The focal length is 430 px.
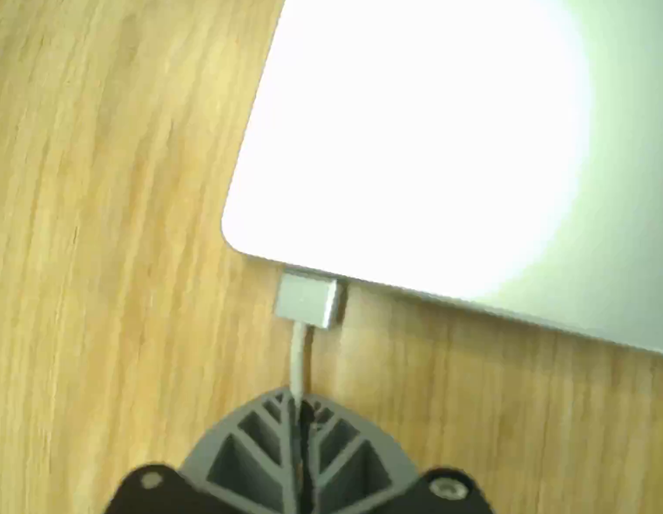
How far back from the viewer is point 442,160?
104mm

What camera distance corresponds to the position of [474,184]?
0.10 metres

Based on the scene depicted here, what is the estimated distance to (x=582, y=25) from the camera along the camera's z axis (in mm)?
109

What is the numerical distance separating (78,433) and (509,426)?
0.13 metres

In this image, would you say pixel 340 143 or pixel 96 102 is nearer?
pixel 340 143

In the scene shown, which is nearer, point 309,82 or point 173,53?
point 309,82

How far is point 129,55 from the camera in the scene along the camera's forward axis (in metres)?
0.15

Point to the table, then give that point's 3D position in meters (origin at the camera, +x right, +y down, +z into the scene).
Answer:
[16, 219], at (-0.116, -0.015, 0.141)

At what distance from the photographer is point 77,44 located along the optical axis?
0.15m

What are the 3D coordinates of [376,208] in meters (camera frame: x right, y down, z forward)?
(0.011, -0.012, 0.100)

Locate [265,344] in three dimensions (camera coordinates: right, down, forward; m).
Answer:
(-0.019, 0.025, 0.123)

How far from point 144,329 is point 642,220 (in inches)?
5.63

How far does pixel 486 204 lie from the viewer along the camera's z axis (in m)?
0.10

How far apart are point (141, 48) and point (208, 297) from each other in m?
0.10

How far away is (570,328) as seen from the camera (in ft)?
0.33

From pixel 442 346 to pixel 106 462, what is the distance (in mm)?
111

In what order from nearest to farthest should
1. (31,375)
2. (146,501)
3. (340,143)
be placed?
(146,501) < (340,143) < (31,375)

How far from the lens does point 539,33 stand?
10.9cm
